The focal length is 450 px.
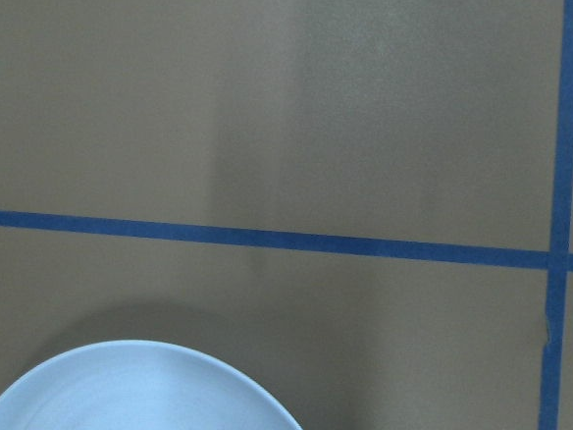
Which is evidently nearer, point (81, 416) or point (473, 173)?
point (473, 173)

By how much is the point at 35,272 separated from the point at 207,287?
11.1 centimetres

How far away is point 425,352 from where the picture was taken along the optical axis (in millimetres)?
255

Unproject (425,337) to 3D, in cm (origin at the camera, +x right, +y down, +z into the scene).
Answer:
(7.8, 6.9, 25.5)

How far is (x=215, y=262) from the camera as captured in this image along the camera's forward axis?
272 mm

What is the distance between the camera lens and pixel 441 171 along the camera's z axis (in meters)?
0.255

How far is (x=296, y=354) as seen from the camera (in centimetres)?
26.5

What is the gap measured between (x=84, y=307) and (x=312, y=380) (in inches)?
5.75

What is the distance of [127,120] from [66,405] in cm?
17.5

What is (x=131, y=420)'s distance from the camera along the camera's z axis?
27.3 cm

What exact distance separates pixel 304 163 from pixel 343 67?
6.1 cm

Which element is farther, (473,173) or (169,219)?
(169,219)

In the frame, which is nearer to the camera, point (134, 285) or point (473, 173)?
point (473, 173)

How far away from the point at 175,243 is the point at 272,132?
8.9 cm

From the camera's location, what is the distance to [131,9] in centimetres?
28.2

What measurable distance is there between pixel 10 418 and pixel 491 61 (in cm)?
34.4

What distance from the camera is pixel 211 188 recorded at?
273mm

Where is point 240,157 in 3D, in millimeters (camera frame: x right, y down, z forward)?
(-27, -34, 271)

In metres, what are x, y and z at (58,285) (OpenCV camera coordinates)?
(-0.142, 0.044, 0.286)

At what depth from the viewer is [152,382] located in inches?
10.53

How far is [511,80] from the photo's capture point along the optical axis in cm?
25.0
